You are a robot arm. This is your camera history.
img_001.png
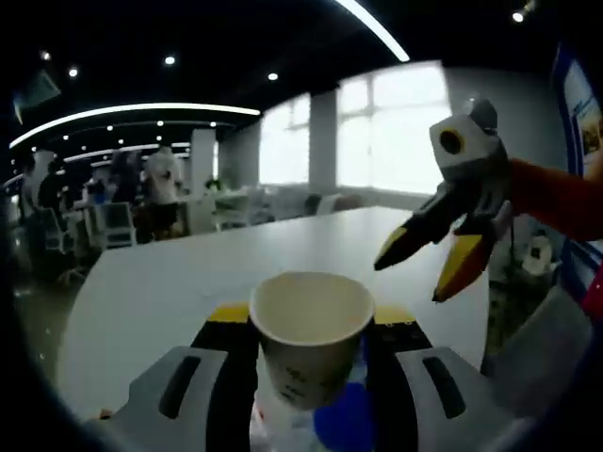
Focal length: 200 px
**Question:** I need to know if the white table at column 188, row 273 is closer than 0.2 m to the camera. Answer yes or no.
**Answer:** no

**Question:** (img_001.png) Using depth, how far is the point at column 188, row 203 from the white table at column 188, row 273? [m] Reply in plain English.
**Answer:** approx 2.52 m

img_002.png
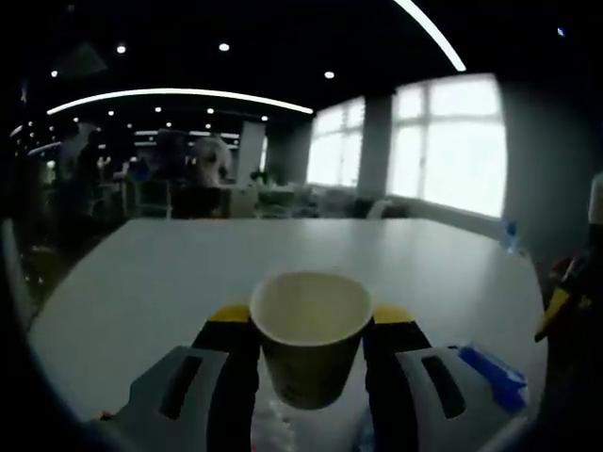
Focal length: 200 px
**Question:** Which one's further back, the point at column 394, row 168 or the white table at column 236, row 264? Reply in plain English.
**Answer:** That would be the point at column 394, row 168.

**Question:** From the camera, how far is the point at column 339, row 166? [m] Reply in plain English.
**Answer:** Around 3.78 m.

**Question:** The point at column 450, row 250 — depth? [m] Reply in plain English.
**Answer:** Maybe 0.77 m.

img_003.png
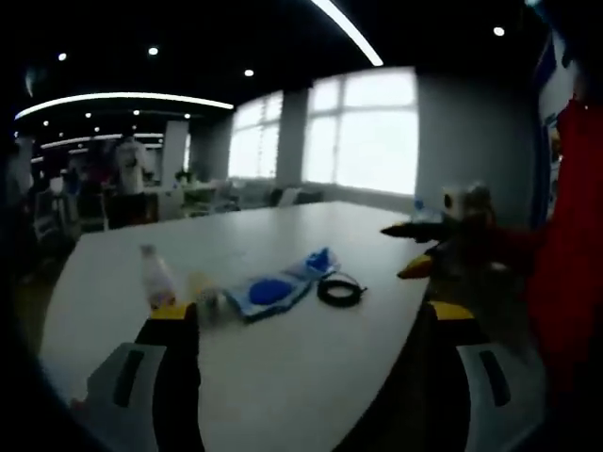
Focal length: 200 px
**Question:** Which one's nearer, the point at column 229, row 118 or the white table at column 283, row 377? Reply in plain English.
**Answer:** The closer one is the white table at column 283, row 377.

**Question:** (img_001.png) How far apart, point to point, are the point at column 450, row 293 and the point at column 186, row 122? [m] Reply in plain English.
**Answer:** Close to 5.68 m.

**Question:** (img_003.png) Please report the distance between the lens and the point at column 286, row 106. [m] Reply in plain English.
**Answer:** That's 3.22 m.

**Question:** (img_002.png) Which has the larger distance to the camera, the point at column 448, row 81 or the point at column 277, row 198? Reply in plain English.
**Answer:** The point at column 277, row 198, by depth.

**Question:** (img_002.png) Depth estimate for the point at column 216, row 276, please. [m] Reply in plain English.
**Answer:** That's 0.39 m.

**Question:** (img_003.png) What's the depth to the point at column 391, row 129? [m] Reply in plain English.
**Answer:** 2.21 m.

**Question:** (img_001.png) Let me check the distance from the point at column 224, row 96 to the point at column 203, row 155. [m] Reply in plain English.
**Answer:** Close to 1.98 m.

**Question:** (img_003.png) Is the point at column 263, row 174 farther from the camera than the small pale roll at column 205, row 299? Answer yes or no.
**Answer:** yes

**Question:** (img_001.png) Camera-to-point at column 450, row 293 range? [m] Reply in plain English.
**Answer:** I'd say 0.08 m.

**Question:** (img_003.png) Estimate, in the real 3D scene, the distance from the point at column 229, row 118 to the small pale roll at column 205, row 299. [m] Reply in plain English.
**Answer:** Looks like 5.34 m.

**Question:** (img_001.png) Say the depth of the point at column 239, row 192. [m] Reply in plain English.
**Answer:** Looks like 3.14 m.

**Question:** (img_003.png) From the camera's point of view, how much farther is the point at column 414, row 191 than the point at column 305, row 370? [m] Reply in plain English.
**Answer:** It's 1.92 m deeper.

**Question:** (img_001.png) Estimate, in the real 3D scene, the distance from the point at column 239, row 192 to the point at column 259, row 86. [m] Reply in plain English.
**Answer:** 2.29 m or so.

